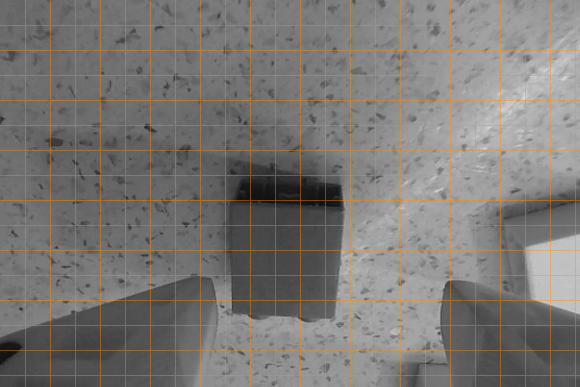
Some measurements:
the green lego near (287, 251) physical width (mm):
32
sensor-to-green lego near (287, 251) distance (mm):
122
